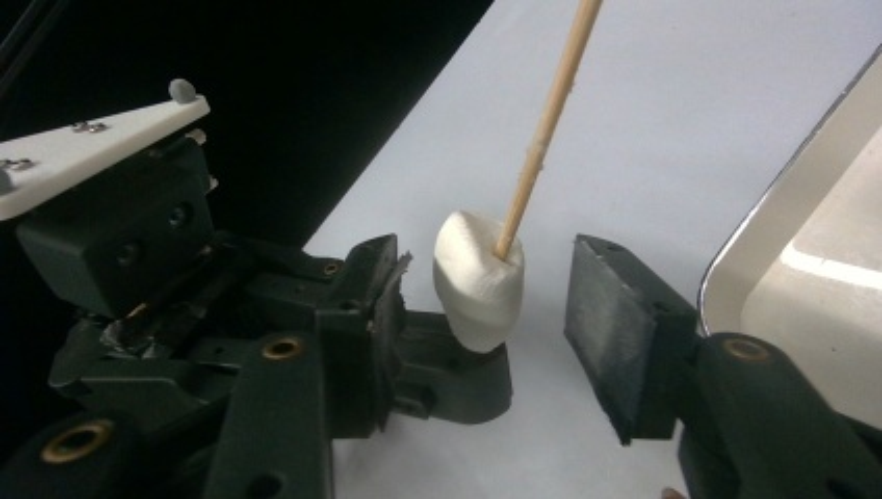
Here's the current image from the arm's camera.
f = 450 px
To grasp the white marshmallow, the gripper must open about 0.020 m.
From where the picture was taken, the white marshmallow is about 0.105 m away.
